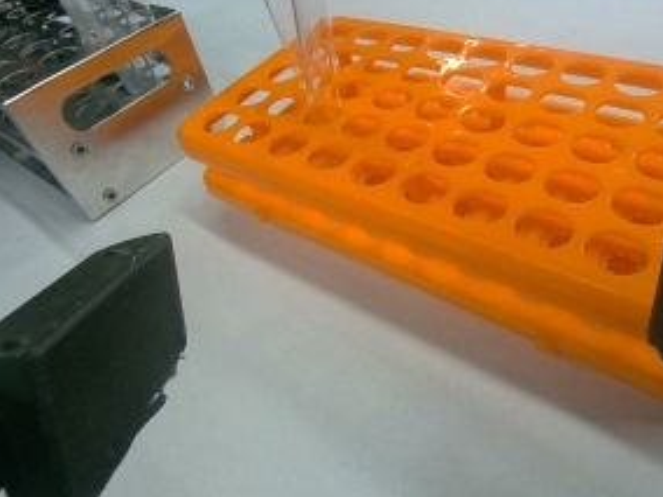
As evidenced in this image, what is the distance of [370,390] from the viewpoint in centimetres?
18.5

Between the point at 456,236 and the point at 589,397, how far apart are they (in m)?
0.07

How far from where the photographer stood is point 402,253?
192 millimetres

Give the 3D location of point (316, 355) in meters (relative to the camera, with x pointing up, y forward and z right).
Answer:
(-0.042, 0.200, -0.005)

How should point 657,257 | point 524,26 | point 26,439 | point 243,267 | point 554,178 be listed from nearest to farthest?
point 26,439
point 657,257
point 554,178
point 243,267
point 524,26

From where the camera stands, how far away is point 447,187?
0.18m

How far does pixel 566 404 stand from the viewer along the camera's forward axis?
0.16 m

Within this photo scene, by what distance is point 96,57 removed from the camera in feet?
0.86

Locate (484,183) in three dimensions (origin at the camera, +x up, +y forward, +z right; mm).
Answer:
(23, 173, 53)

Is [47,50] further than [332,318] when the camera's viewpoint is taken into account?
Yes

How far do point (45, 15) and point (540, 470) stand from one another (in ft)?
1.16

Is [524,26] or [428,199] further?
[524,26]

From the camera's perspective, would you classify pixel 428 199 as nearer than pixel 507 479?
No

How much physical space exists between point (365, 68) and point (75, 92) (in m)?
0.14

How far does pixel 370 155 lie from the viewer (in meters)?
0.20

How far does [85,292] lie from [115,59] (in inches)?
9.20

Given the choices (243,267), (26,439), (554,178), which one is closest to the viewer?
(26,439)

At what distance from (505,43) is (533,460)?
0.600 feet

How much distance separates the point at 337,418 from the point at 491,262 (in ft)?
0.26

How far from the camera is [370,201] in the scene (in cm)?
18.1

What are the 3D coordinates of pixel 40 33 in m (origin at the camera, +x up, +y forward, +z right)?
(0.118, 0.294, -0.158)

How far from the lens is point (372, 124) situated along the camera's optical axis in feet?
0.71

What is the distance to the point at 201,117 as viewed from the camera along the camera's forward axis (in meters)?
0.25
